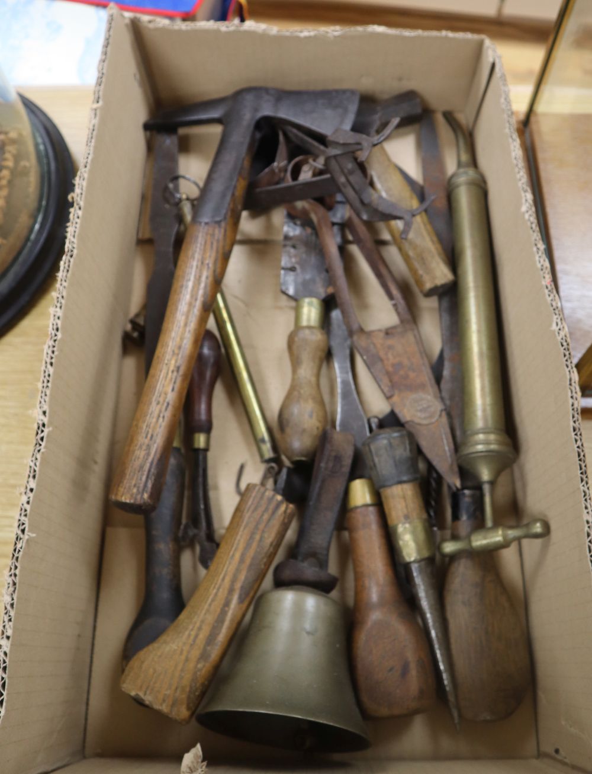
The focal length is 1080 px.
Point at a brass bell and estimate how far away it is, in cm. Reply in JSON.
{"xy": [290, 679], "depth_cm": 62.4}
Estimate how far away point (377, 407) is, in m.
0.778
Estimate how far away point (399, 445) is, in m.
0.699
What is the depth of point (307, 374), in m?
0.751
